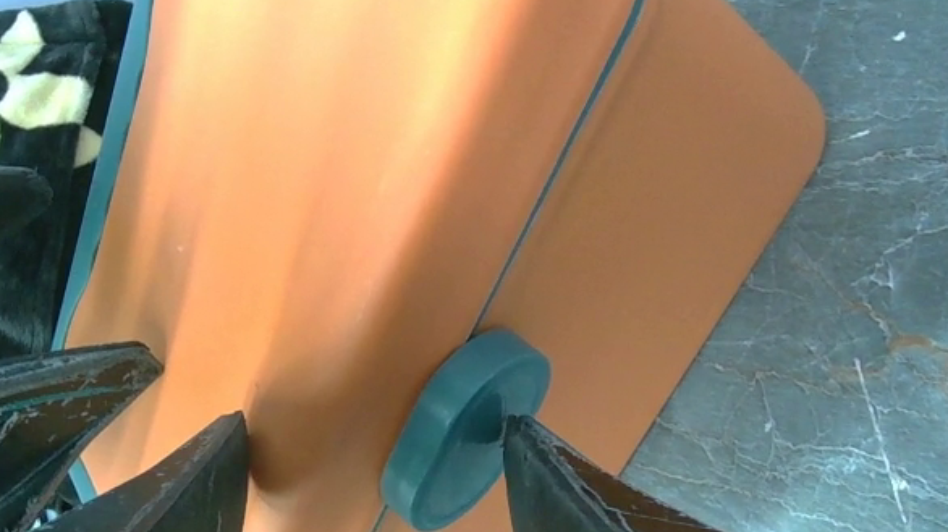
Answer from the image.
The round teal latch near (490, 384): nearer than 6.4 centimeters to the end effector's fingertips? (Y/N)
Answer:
Y
